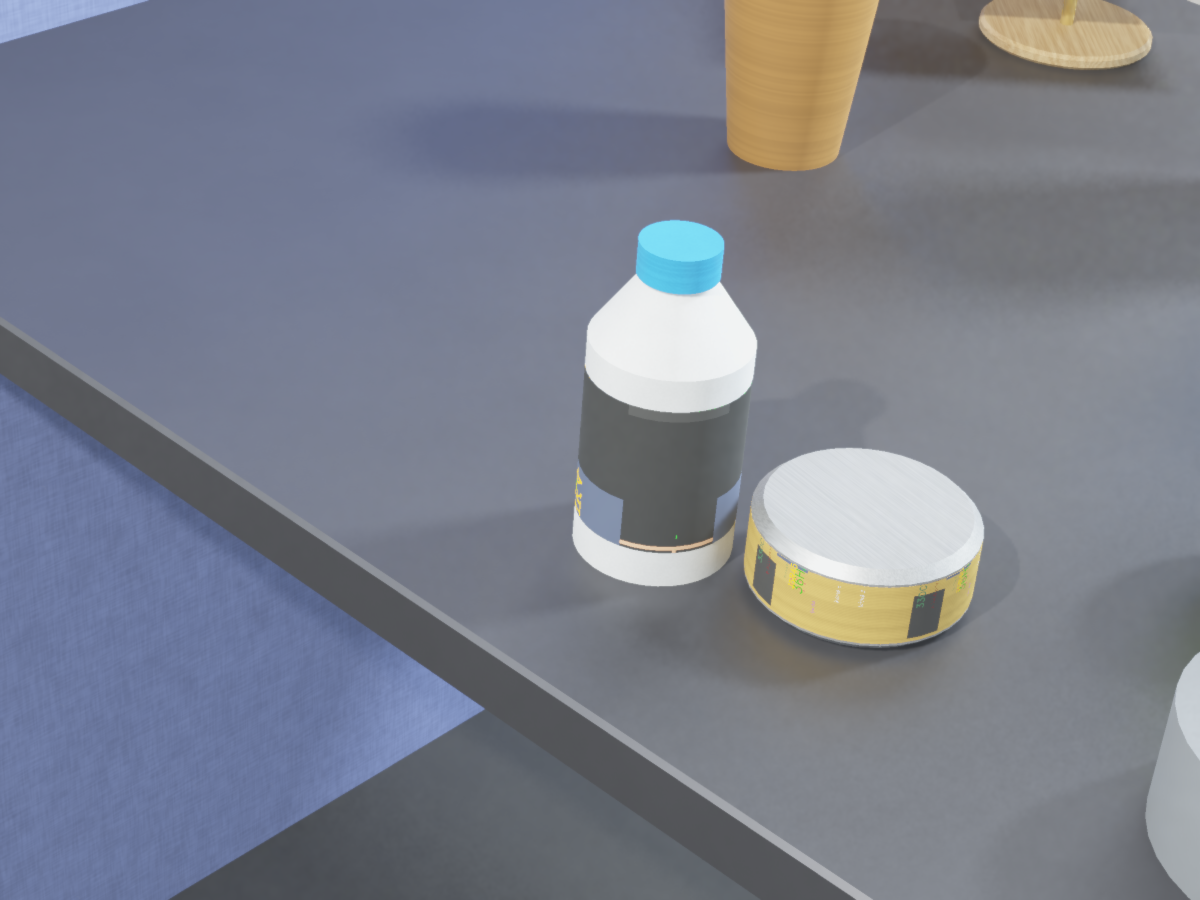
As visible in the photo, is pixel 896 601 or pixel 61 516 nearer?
pixel 896 601

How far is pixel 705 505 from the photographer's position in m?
0.82

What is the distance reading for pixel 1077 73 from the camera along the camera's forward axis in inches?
49.61

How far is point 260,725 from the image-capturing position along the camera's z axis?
1.61 meters

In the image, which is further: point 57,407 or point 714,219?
point 714,219

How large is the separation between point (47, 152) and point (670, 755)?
50.8 cm

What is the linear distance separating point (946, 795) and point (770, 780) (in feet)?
0.19

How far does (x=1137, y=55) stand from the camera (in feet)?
4.18

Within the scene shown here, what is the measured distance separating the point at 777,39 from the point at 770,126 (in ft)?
0.16

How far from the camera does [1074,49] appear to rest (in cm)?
126.8

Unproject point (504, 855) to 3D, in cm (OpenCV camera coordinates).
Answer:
(-7.0, 29.9, 167.8)

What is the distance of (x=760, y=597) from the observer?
2.711 ft

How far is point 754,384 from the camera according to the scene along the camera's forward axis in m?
0.96

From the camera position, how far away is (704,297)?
793 mm

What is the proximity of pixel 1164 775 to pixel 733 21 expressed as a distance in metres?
0.50

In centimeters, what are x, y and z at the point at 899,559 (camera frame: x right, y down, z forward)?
(10.5, 3.9, 80.2)

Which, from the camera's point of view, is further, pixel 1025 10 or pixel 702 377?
pixel 1025 10
